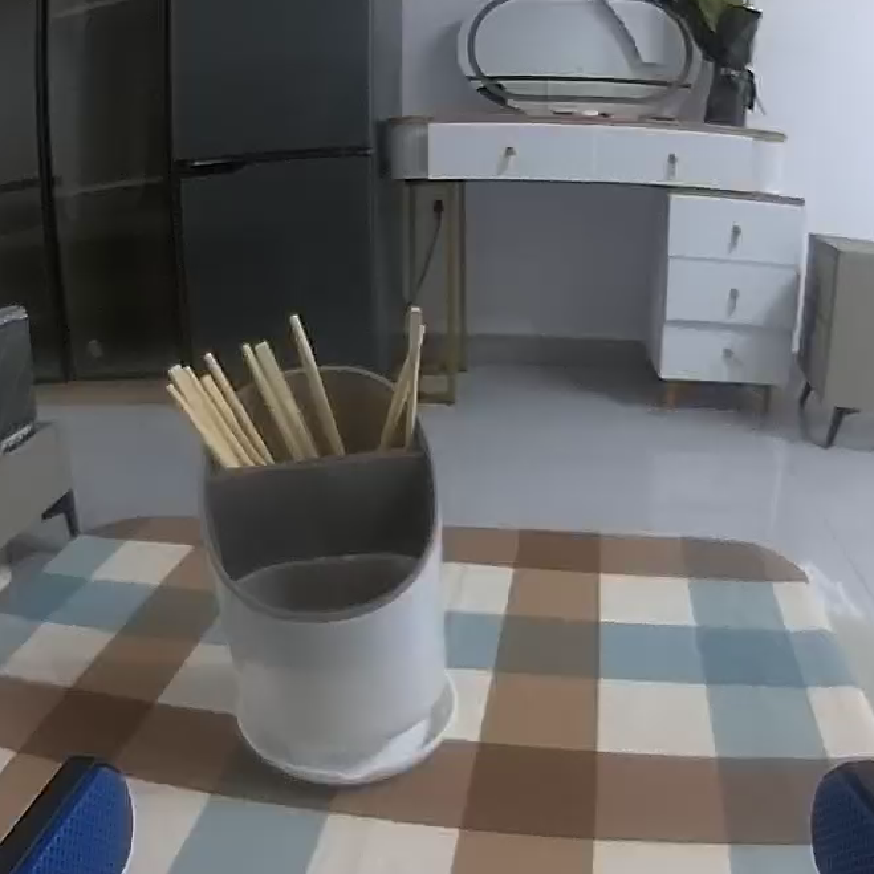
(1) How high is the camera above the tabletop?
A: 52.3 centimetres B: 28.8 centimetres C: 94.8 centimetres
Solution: B
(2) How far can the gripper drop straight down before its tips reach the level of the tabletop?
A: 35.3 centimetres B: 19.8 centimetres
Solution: B
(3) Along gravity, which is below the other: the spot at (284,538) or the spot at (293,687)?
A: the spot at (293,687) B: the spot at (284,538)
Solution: A
